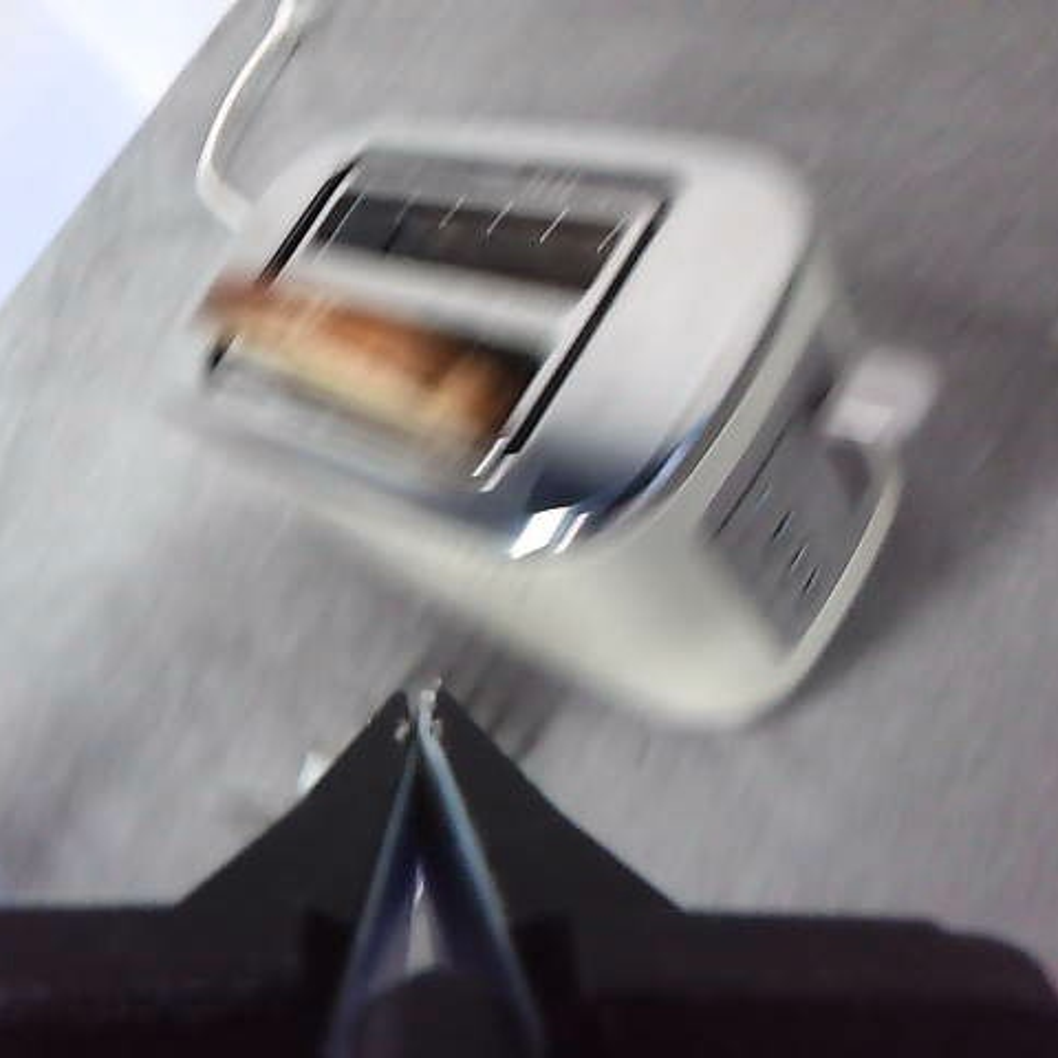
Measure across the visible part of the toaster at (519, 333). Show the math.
Real size: about 28.3 cm
Endpoints: (265, 192), (884, 535)
Size in pixels = sqrt((884 - 265)^2 + (535 - 192)^2) = 708 px
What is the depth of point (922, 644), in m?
0.38
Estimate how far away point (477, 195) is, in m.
0.36
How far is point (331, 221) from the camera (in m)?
0.40
